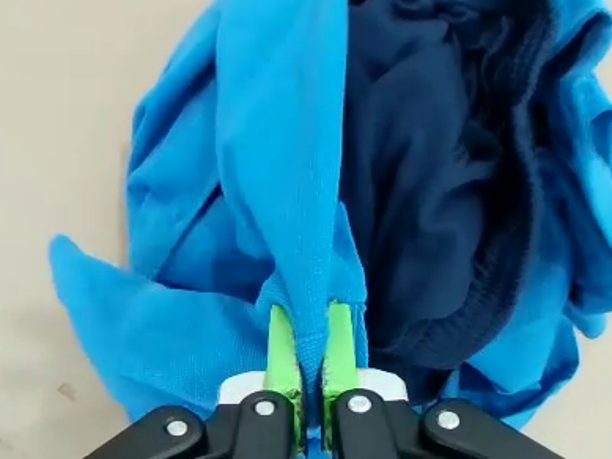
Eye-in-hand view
Tell me which of the spot at pixel (446, 93) and the spot at pixel (77, 206) is more distant from the lens.
a) the spot at pixel (77, 206) b) the spot at pixel (446, 93)
a

Check which of the spot at pixel (449, 323) and the spot at pixel (376, 429) is farther from the camera.
a) the spot at pixel (449, 323) b) the spot at pixel (376, 429)
a

I'd like to know the distance between the spot at pixel (446, 93) and the spot at pixel (449, 323).
a) 0.043 m b) 0.021 m c) 0.088 m
c

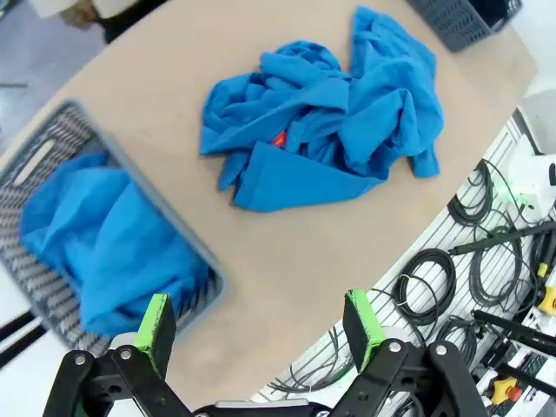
Tell me which of the spot at pixel (500, 98) and the spot at pixel (222, 319) is more distant from the lens.
a) the spot at pixel (500, 98) b) the spot at pixel (222, 319)
a

Check which of the spot at pixel (441, 261) and the spot at pixel (375, 270) is farther from the camera.
a) the spot at pixel (441, 261) b) the spot at pixel (375, 270)
a

I'd like to know the distance between the spot at pixel (478, 344) and the spot at pixel (441, 261).
a) 0.160 m b) 0.083 m c) 0.309 m d) 0.595 m
c

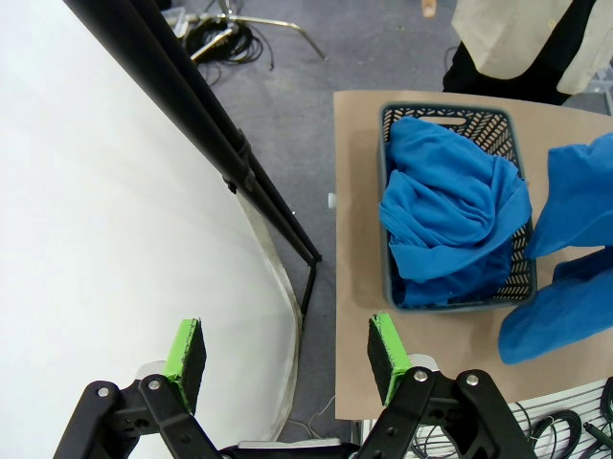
Tell me which of the spot at pixel (511, 16) and the spot at pixel (360, 24) is more distant from the lens.
a) the spot at pixel (360, 24) b) the spot at pixel (511, 16)
a

Check which of the spot at pixel (280, 295) and the spot at pixel (526, 382) is farther from the camera.
a) the spot at pixel (280, 295) b) the spot at pixel (526, 382)
a

I'd like to know the distance between the spot at pixel (511, 16) and the spot at pixel (280, 295).
a) 0.309 m b) 0.601 m c) 1.168 m
c

